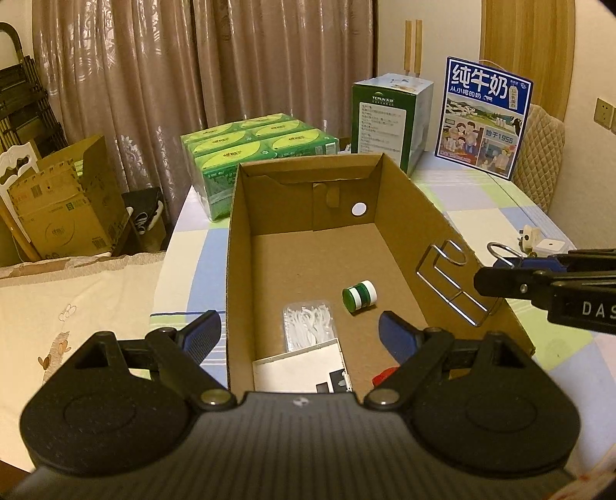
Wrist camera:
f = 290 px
* **camera depth of point <433, 170>:** 631mm
* **range point <146, 86> to point <485, 106>:** 1458mm
* **point <307, 374> z-depth:** 266mm
